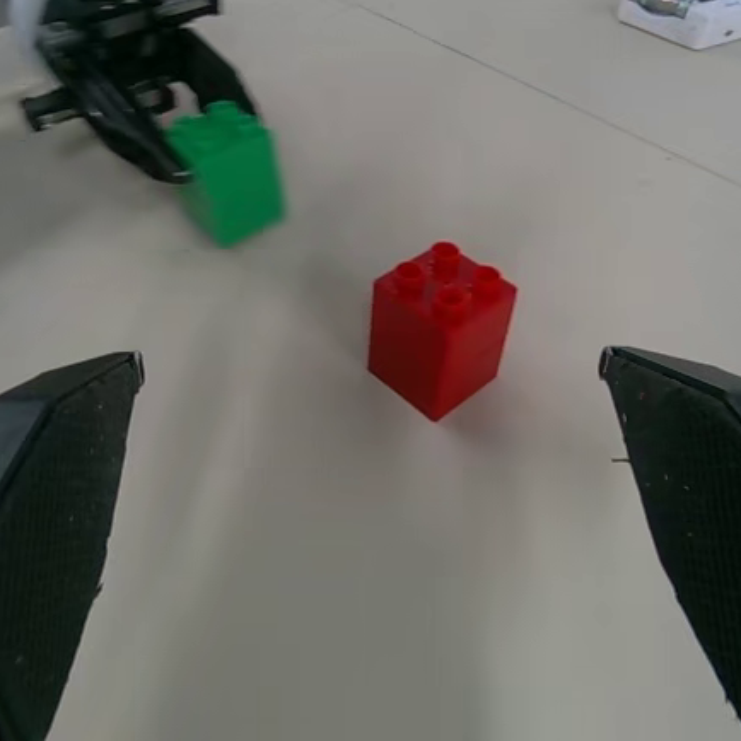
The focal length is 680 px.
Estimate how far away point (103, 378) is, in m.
0.09
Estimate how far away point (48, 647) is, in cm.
6.9
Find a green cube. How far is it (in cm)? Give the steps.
Position in the image: (234, 193)
Edge pixels: (210, 107), (246, 238)
Size in the image = sqrt((246 - 210)^2 + (238 - 107)^2) = 136 px
Physical size: about 5.2 cm
Depth = focal length * physical size / size in the image = 680 * 5.2 / 136 = 26.0 cm
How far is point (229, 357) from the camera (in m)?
0.22
